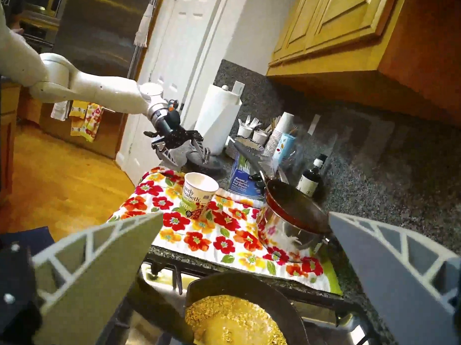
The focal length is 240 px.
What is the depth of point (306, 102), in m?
1.511
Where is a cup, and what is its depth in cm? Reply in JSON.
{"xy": [201, 188], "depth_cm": 63.8}
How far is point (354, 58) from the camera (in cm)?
45.5
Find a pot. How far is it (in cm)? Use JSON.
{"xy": [292, 224], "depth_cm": 55.8}
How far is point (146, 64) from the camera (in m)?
2.213
